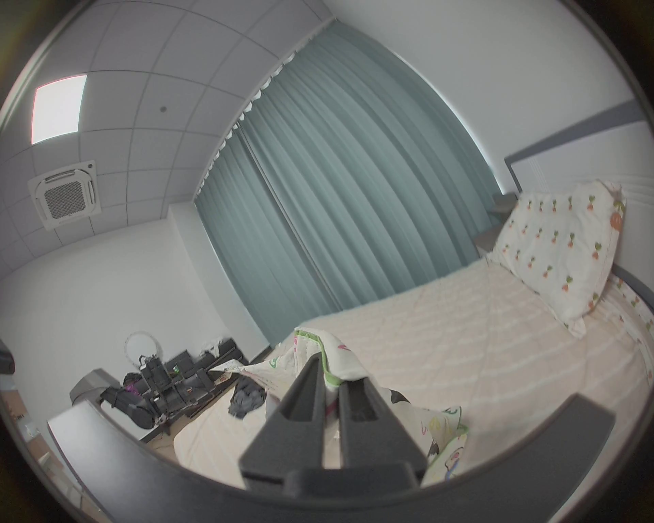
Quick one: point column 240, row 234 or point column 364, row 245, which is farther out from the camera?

Point column 240, row 234

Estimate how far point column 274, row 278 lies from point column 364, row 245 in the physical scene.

1.19 metres

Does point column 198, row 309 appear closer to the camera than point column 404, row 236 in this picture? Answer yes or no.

No

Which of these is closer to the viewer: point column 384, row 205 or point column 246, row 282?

Point column 384, row 205

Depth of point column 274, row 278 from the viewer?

2.10 metres

